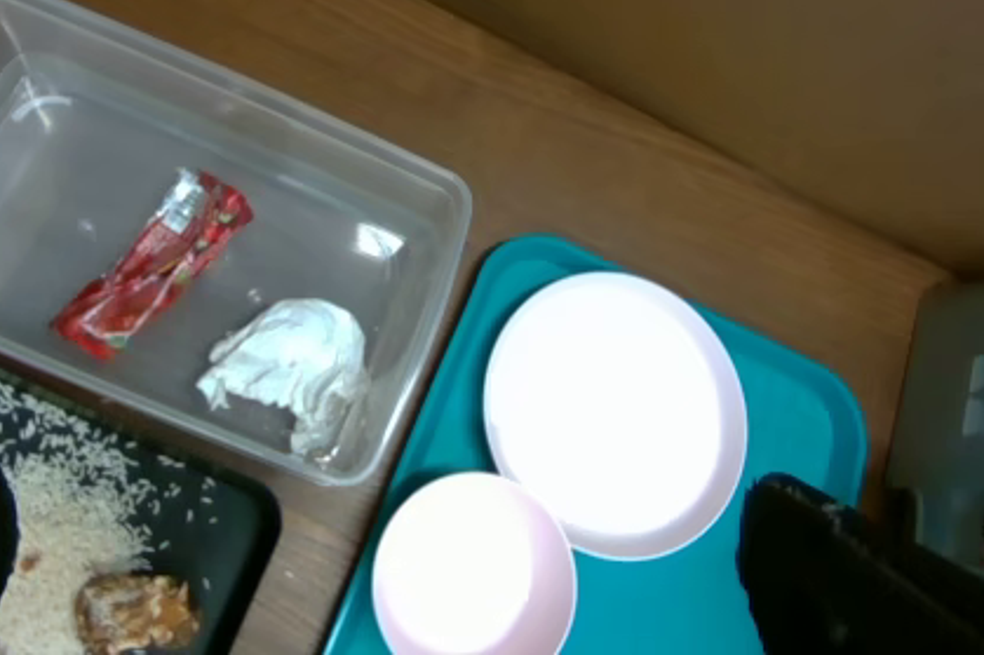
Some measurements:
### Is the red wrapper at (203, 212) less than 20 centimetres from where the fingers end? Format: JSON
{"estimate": false}

